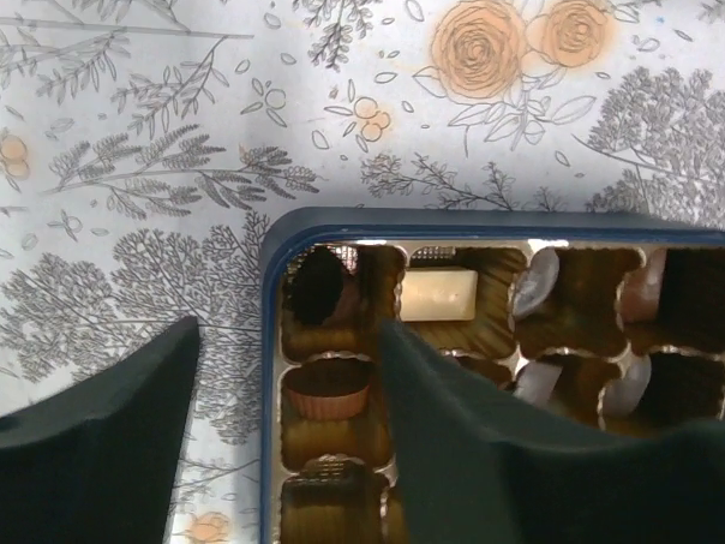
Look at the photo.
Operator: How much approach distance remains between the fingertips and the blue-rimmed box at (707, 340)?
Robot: Along the gripper's pointing direction, the blue-rimmed box lies ahead of the fingertips by 0.023 m.
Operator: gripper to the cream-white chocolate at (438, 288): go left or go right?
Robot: The cream-white chocolate at (438, 288) lies to the gripper's right.
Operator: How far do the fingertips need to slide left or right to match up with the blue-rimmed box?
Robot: The horizontal offset in the image from the tool tip to the blue-rimmed box is 0.163 m right.
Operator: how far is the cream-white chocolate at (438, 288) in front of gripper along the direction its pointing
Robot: In the gripper's forward direction, the gap from the tips to the cream-white chocolate at (438, 288) measures 0.043 m.
